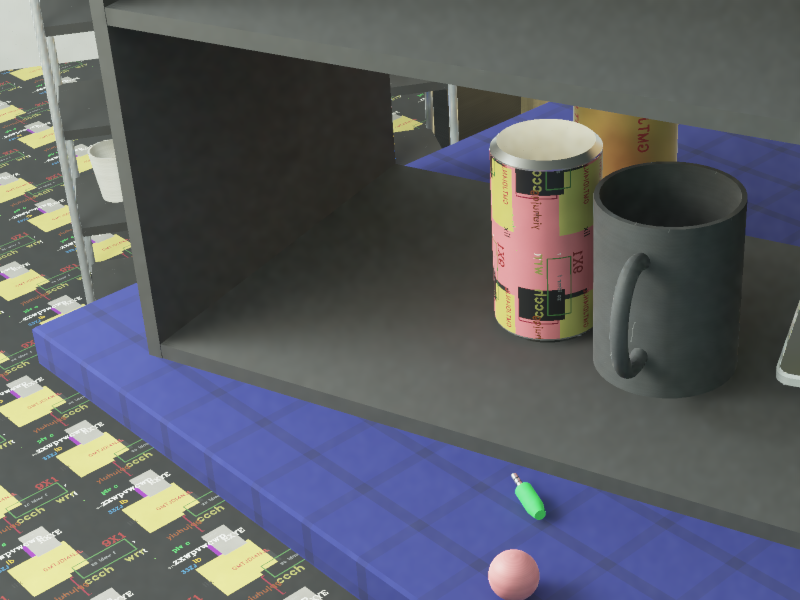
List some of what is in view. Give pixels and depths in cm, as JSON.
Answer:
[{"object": "plug", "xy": [529, 498], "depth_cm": 79.6}, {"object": "ball", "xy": [513, 575], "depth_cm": 72.7}]

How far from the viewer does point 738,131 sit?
0.671 m

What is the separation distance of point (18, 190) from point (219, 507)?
1.051 metres

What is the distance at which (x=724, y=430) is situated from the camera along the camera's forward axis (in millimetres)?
835

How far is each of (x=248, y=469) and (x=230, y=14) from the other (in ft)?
0.820

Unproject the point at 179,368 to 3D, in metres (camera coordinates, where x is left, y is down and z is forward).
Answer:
(0.137, 0.042, 0.942)

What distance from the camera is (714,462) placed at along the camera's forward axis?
2.659 ft

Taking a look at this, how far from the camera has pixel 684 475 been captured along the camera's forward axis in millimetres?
802

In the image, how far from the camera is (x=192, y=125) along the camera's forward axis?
928 mm

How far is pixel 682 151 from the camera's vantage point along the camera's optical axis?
3.825 ft

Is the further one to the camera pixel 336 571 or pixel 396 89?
pixel 396 89

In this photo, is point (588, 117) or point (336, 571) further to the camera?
point (588, 117)

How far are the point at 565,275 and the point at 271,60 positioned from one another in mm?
246

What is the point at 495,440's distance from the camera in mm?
840

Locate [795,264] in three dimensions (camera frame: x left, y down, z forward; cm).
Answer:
(-25.7, -2.3, 98.6)

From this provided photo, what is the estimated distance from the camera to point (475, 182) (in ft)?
3.667

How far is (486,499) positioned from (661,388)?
12.7 centimetres

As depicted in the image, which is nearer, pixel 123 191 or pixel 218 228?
pixel 123 191
